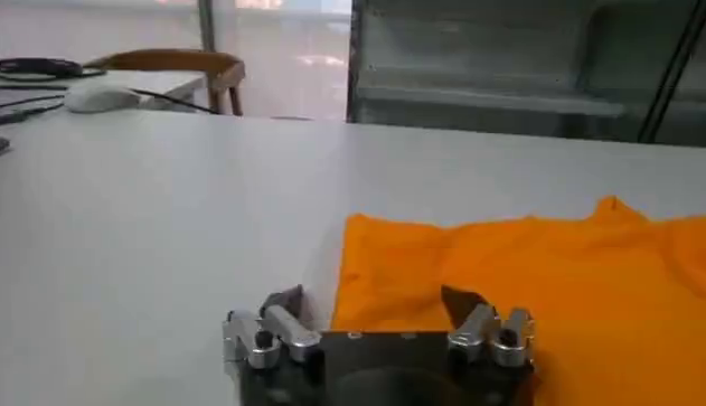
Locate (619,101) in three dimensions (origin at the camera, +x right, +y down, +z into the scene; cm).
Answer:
(92.8, -35.4, 128.1)

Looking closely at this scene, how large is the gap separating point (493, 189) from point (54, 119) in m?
0.594

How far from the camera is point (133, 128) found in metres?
0.503

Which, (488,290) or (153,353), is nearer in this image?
(153,353)

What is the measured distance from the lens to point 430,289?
0.228 m

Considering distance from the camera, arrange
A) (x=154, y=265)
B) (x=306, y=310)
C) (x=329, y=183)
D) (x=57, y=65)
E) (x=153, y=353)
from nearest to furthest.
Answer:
(x=153, y=353), (x=306, y=310), (x=154, y=265), (x=329, y=183), (x=57, y=65)

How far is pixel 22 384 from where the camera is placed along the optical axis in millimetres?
164

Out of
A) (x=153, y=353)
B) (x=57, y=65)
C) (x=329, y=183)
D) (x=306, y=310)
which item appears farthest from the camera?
(x=57, y=65)

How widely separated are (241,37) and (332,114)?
0.552 meters

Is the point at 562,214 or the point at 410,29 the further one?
the point at 410,29

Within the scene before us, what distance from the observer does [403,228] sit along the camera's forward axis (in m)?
0.279

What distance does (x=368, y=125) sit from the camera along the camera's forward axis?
57.7 centimetres

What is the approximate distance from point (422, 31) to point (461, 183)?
1.281 metres

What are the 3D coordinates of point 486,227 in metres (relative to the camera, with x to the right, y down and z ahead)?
(0.106, 0.020, 0.293)

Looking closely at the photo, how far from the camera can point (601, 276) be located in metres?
0.250

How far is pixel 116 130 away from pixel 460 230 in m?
0.466

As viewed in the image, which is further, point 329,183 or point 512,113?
point 512,113

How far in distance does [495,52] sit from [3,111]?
5.009 ft

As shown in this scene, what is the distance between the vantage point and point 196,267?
9.65 inches

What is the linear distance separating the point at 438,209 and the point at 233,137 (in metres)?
0.299

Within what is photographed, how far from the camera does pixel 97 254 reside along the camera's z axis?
0.251 metres

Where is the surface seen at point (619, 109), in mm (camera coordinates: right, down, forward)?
(900, -317, 1241)

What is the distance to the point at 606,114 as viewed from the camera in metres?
1.230
